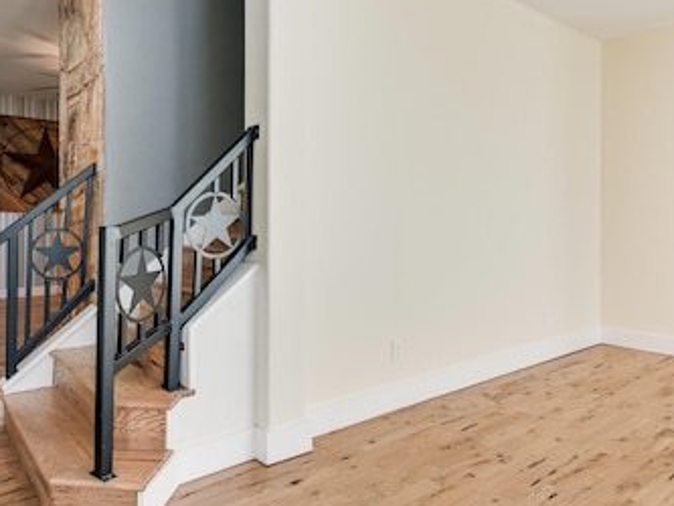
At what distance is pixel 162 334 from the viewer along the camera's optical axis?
86.3 inches

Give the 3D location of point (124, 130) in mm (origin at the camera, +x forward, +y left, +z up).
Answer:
(2983, 1249, 716)

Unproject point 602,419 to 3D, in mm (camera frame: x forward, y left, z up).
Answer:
(3195, -1429, -903)

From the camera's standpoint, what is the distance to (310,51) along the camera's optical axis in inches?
107

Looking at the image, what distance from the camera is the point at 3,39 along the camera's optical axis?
4.63 meters

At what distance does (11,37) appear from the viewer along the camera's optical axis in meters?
4.59

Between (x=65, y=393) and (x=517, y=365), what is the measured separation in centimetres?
303

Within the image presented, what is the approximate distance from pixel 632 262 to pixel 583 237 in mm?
473

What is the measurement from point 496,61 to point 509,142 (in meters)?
0.58

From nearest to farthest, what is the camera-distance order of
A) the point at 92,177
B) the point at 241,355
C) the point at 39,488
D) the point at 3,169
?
1. the point at 39,488
2. the point at 241,355
3. the point at 92,177
4. the point at 3,169

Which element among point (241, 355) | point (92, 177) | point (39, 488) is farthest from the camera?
point (92, 177)

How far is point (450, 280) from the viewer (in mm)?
3570

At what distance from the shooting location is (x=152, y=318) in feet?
7.24

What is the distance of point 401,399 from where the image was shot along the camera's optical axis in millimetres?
3249

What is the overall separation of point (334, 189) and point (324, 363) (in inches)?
36.1

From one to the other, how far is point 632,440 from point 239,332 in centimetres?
205

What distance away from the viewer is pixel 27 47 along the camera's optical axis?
191 inches

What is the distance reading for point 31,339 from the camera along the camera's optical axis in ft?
9.48

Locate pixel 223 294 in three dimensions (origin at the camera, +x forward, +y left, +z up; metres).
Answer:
(2.38, 0.52, -0.18)

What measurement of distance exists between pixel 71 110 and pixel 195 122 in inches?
31.5

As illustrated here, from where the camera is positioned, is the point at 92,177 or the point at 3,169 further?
the point at 3,169

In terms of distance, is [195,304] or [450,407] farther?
[450,407]

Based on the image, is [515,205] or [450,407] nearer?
[450,407]
